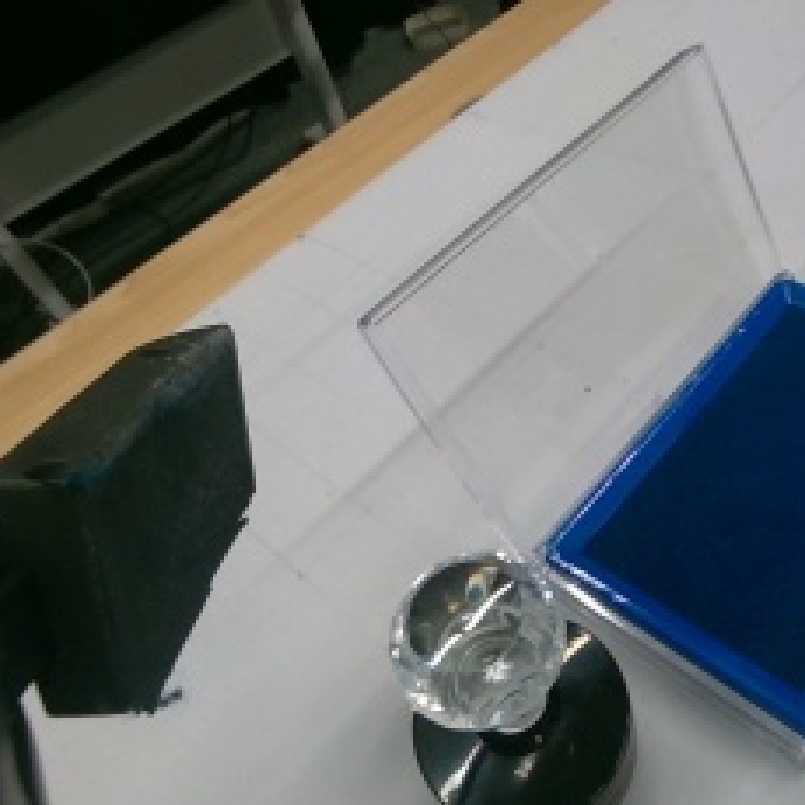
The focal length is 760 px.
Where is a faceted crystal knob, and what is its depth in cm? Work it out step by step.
Location: (477, 624)
Opposite edges: (390, 642), (565, 642)
Size in the image = 565 - 390 = 175 px
Actual size ≈ 3.3 cm
Distance = focal length * actual size / size in the image = 760 * 3.3 / 175 = 14.3 cm
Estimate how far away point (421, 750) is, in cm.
17.8
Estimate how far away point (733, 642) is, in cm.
18.7
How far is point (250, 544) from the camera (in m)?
0.257
